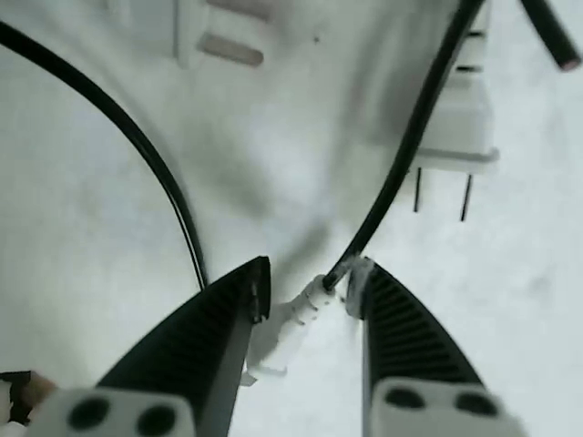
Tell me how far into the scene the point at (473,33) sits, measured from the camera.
approximately 97 mm
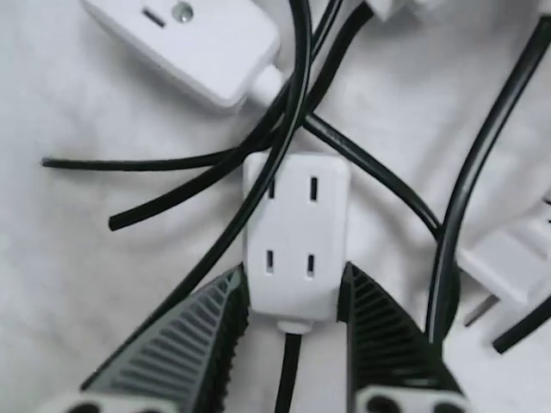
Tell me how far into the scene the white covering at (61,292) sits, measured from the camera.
approximately 150 mm
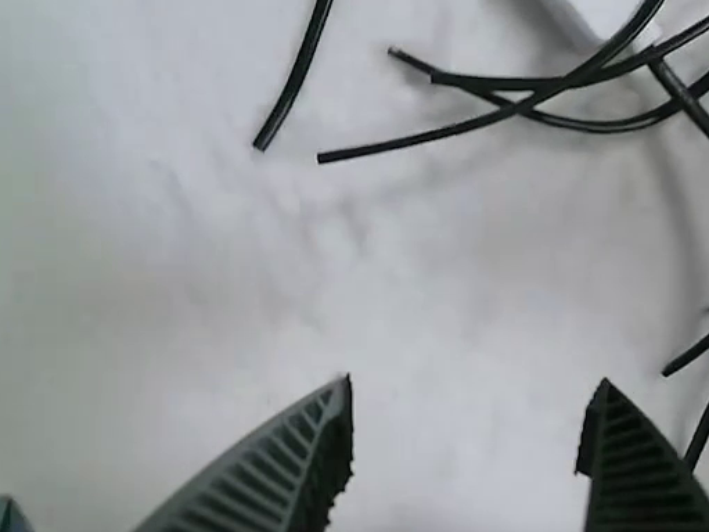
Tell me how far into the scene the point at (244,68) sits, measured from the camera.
approximately 225 mm
